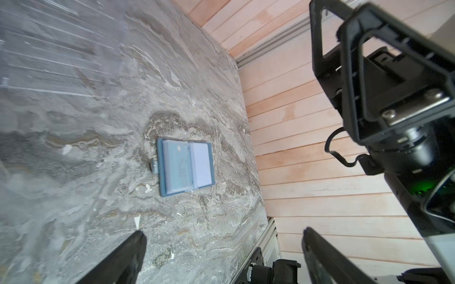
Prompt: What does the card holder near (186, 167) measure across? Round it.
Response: 10 cm

